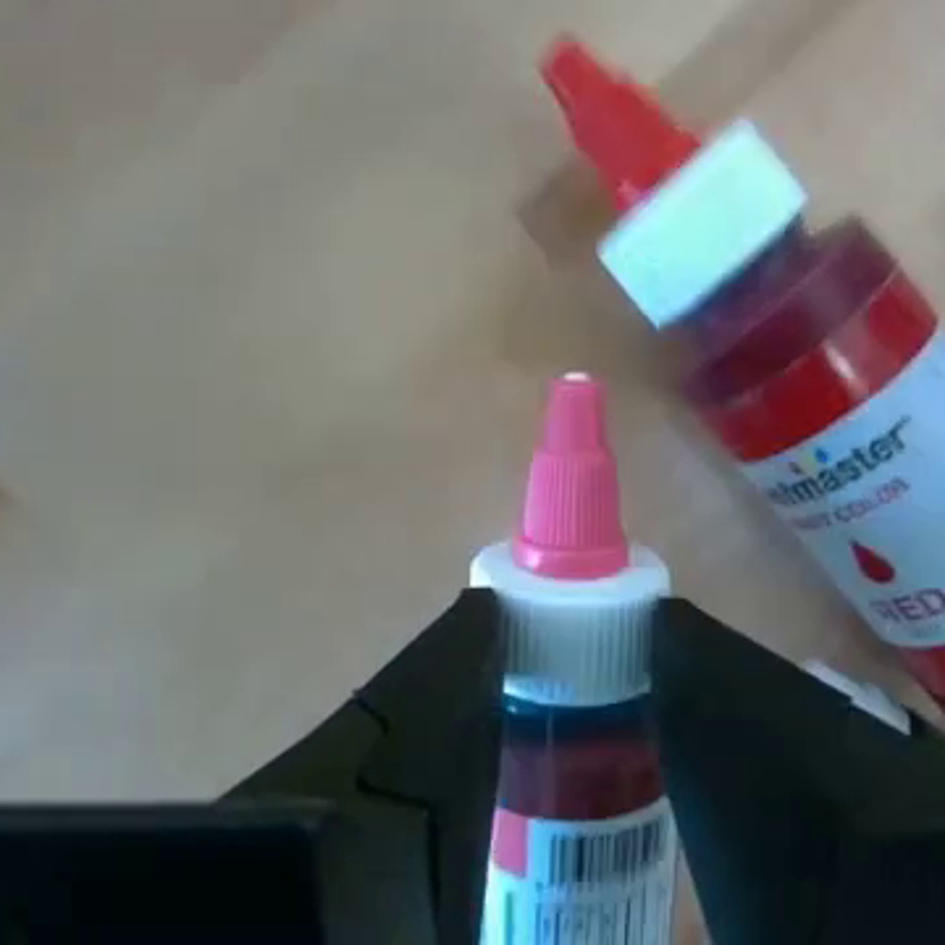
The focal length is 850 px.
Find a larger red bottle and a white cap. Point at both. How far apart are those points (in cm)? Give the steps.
Larger red bottle: at (838, 389), depth ≈ 11.0 cm
White cap: at (691, 234), depth ≈ 11.1 cm
Offset in the image plane ≈ 2.8 cm
Depth offset = 11.1 − 11.0 = 0.1 cm
Distance = √(offset in the image plane² + depth offset²) = √(2.8² + 0.1²) = 2.8 cm
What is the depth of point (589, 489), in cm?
10.7
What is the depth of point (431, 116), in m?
0.136
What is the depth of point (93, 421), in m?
0.142
